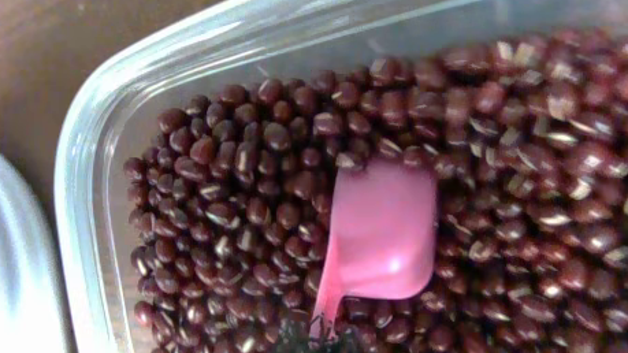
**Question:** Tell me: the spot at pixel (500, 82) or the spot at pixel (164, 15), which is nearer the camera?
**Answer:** the spot at pixel (500, 82)

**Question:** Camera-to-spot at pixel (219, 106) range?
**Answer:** 0.123 m

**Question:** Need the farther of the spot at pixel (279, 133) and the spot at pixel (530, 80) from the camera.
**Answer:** the spot at pixel (279, 133)

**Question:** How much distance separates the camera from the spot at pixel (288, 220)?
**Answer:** 0.115 m

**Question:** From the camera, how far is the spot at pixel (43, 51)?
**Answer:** 0.250 m

